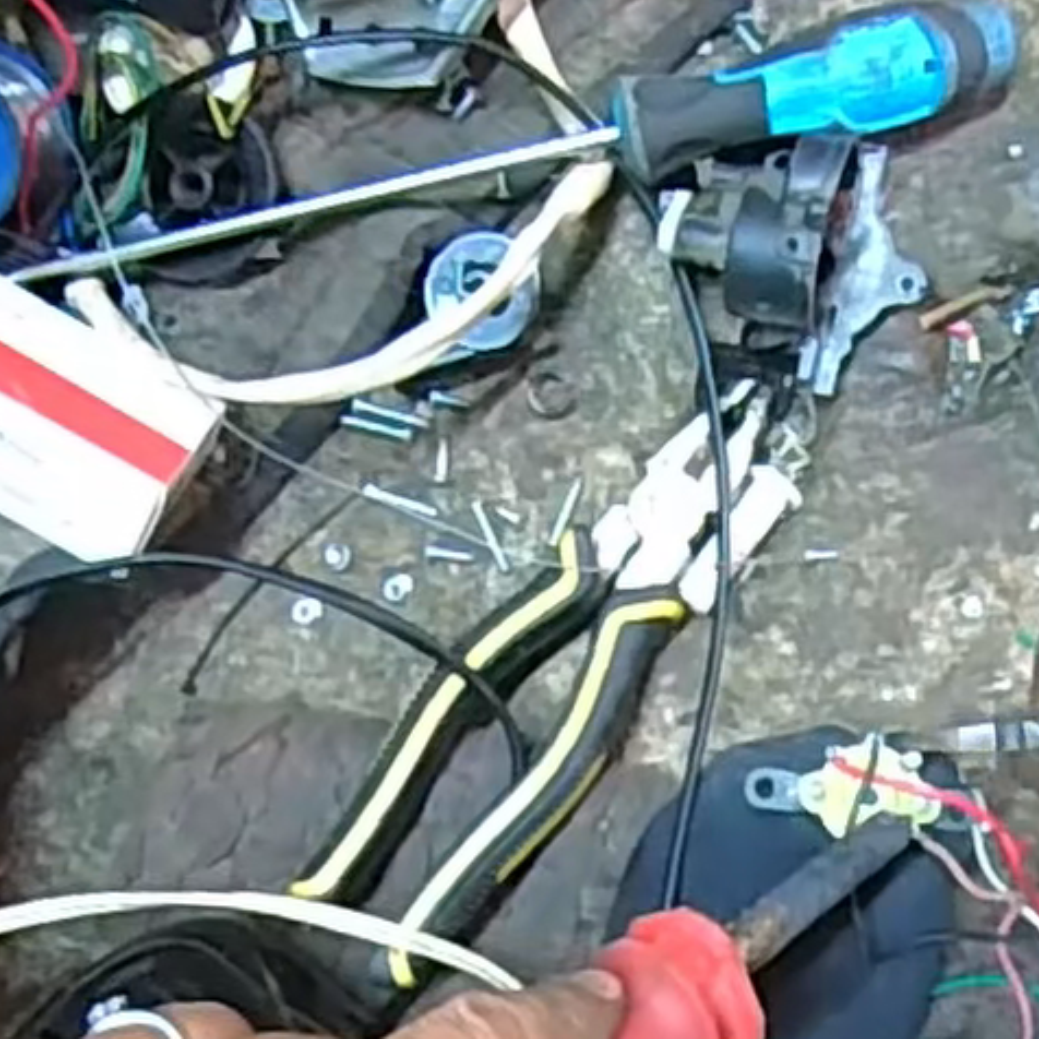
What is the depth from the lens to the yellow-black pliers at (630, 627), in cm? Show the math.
Edge pixels: (751, 378), (348, 903)
Real size parallel to the image plane: about 19.2 cm
Apparent size = sqrt((751 - 348)^2 + (903 - 378)^2) = 662 px
Focal length: about 1470 px
Depth = focal length * real size / apparent size = 1470 * 19.2 / 662 = 42.6 cm
